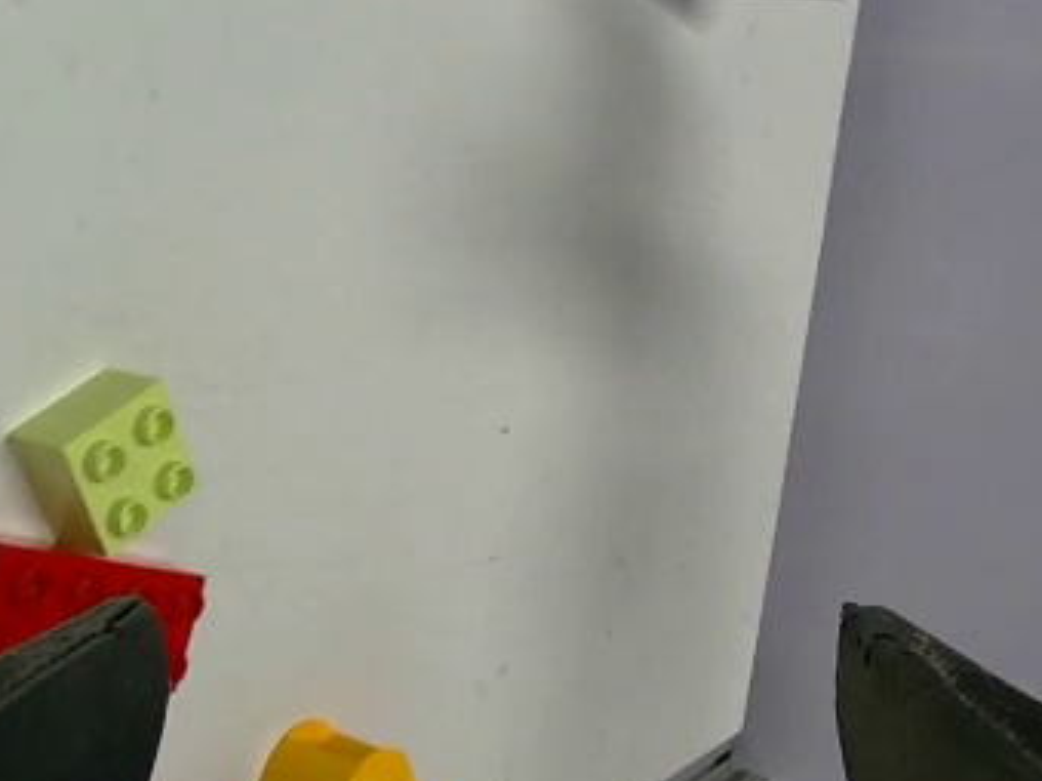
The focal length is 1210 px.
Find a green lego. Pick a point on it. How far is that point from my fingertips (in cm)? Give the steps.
Where the fingertips would meet: at (496, 630), depth ≈ 14.9 cm
Green lego: at (102, 453), depth ≈ 27.1 cm
Ahead = object depth − fingertip depth = 27.1 − 14.9 = 12.2 cm
Right of the fingertips ≈ -9.3 cm
Down from the fingertips ≈ -2.6 cm
Straight-line distance = √(ahead² + right² + down²) = √(12.2² + (-9.3)² + (-2.6)²) = 15.6 cm
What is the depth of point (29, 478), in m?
0.278
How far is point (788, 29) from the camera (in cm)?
63.6
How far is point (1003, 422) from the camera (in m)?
0.762
